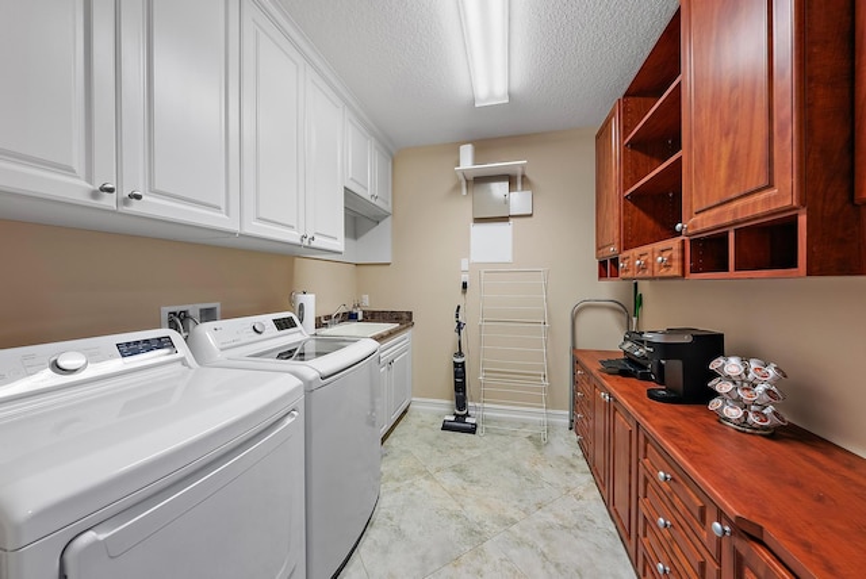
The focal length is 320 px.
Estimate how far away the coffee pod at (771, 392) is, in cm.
108.8
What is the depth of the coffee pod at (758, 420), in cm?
109.3
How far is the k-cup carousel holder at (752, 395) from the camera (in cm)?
112.9
